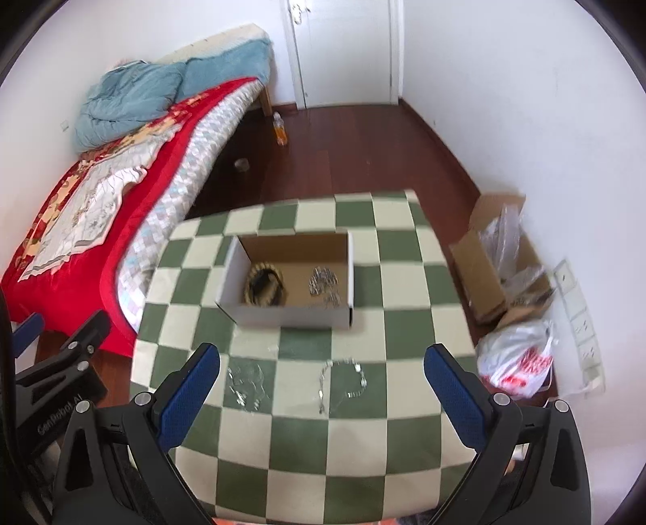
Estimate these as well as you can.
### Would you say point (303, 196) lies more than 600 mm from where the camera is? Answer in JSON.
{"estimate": true}

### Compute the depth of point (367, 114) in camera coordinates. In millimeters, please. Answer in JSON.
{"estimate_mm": 1666}

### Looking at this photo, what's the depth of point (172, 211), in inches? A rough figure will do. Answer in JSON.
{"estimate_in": 22}

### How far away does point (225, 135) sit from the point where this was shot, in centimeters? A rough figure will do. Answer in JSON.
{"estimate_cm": 84}

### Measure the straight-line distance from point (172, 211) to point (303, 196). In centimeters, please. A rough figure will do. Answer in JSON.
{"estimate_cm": 70}

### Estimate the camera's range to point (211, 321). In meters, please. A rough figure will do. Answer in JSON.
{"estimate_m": 0.36}

